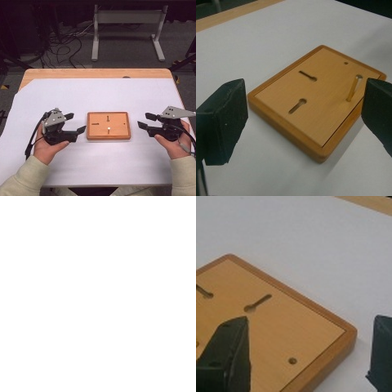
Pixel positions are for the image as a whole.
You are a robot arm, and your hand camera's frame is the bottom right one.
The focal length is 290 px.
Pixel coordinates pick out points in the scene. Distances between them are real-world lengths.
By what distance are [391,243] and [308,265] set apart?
0.372ft

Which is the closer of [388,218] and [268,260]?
[268,260]

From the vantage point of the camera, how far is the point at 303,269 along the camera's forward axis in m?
0.331

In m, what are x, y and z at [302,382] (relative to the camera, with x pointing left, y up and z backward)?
(-0.006, -0.062, -0.200)

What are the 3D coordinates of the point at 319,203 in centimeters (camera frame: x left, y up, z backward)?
(-3.8, 13.8, -45.6)

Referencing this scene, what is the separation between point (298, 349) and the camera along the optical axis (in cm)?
22.1

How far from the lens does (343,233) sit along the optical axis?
0.387m

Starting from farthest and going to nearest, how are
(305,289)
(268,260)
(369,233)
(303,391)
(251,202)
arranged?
(251,202) → (369,233) → (268,260) → (305,289) → (303,391)

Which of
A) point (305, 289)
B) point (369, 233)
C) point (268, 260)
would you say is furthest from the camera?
point (369, 233)

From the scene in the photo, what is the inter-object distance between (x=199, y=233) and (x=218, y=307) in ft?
0.568

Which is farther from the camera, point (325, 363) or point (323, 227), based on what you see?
point (323, 227)

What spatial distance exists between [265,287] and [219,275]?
5.2cm

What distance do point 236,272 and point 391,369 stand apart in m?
0.231

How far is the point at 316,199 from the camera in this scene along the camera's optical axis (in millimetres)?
467

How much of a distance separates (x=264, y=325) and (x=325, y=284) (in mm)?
98

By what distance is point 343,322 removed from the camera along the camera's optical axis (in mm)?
242

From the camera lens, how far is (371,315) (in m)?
0.277

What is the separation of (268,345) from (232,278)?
95mm

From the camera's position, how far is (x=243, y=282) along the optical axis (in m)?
0.284

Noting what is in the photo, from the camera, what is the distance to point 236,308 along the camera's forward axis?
25.6 centimetres

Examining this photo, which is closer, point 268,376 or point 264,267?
point 268,376

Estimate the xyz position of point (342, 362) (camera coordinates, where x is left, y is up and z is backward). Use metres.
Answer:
(-0.039, -0.056, -0.235)

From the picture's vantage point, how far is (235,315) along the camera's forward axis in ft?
0.819
